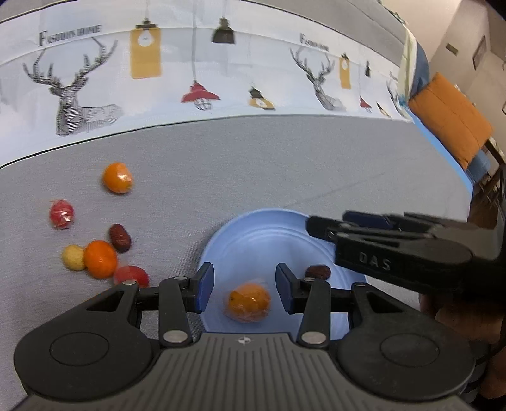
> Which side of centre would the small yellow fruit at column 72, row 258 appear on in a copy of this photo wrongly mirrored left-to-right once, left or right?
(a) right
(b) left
(a)
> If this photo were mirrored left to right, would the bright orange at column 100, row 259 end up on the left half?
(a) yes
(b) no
(b)
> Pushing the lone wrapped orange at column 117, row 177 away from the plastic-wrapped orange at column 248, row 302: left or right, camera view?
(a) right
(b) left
(b)
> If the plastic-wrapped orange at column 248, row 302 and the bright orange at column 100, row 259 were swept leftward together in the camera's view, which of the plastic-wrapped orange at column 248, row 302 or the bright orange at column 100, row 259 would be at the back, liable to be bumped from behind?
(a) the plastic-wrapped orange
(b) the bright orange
(a)
